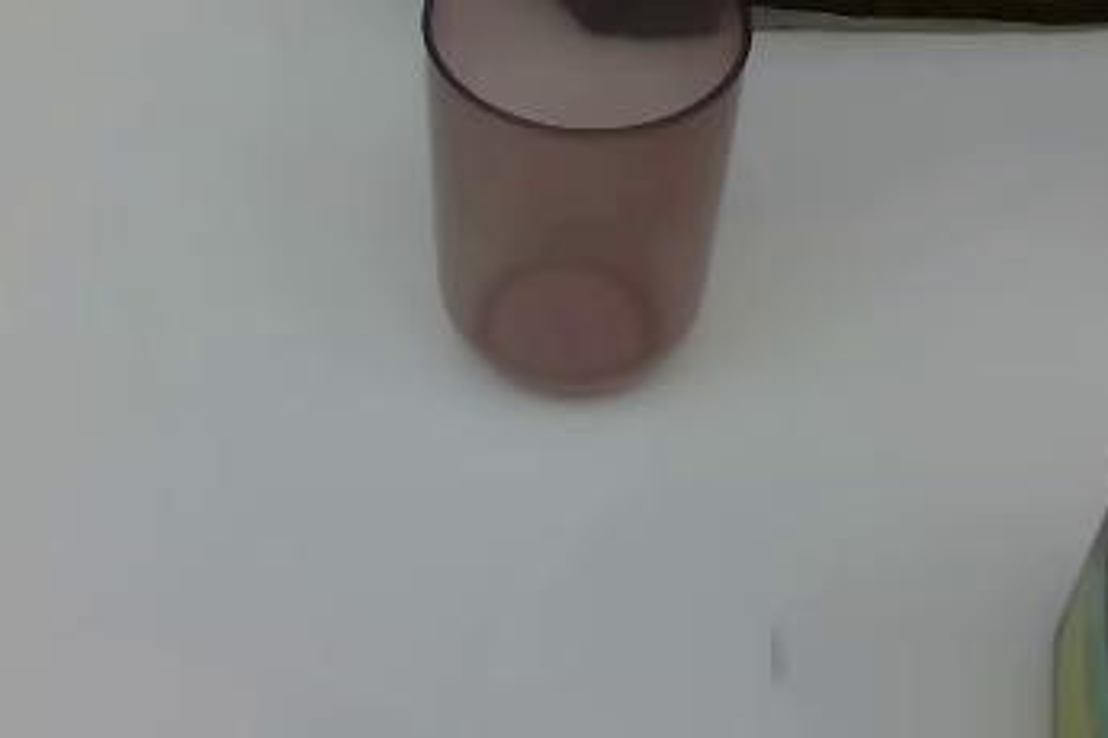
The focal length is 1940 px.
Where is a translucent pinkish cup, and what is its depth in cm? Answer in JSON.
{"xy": [586, 43], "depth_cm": 43.9}
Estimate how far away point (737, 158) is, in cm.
51.6
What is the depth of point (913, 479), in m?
0.451
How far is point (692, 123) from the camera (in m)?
0.396
